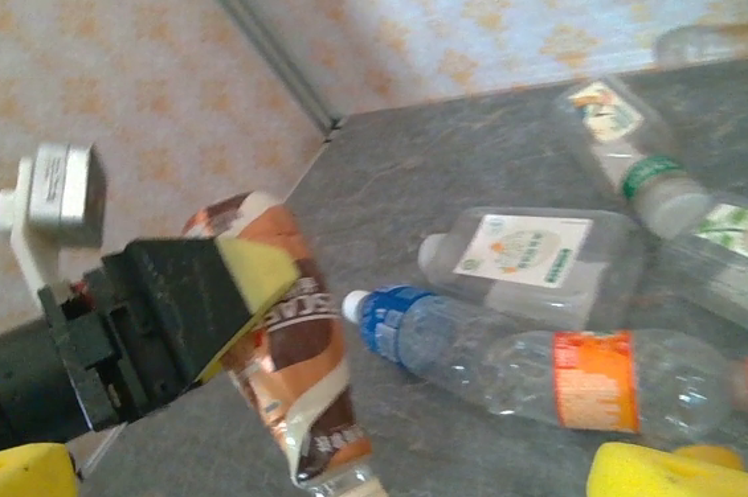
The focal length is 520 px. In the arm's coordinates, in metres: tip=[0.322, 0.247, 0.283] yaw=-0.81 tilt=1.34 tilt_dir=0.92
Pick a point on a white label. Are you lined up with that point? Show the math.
White label: at (526, 250)
Spot straight below the gripper: below the picture
Gap right in the picture ≈ 0.031 m
Gap up in the picture ≈ 0.245 m
Picture right, in the arm's axes = (cos(yaw), sin(yaw)) = (cos(-0.81), sin(-0.81)) = (0.689, -0.724)
Picture up, in the arm's axes = (-sin(yaw), cos(yaw)) = (0.724, 0.689)
Move = gap right · picture right + gap up · picture up = 0.031 · (0.689, -0.724) + 0.245 · (0.724, 0.689) = (0.199, 0.146) m
New position = tip + move = (0.322, 0.247) + (0.199, 0.146) = (0.521, 0.393) m
Length of the move = √(0.199² + 0.146²) = 0.247 m
Lined up (within 0.02 m)? 0.247 ≥ 0.02, so no
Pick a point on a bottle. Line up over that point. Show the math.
Bottle: at (552, 267)
Spot straight below the gripper: below the picture
Gap right in the picture ≈ 0.041 m
Gap up in the picture ≈ 0.219 m
Picture right, in the arm's axes = (cos(yaw), sin(yaw)) = (cos(-0.81), sin(-0.81)) = (0.689, -0.724)
Picture up, in the arm's axes = (-sin(yaw), cos(yaw)) = (0.724, 0.689)
Move = gap right · picture right + gap up · picture up = 0.041 · (0.689, -0.724) + 0.219 · (0.724, 0.689) = (0.187, 0.121) m
New position = tip + move = (0.322, 0.247) + (0.187, 0.121) = (0.509, 0.368) m
Length of the move = √(0.187² + 0.121²) = 0.223 m
Lined up before moving (within 0.02 m)? 0.223 ≥ 0.02, so no
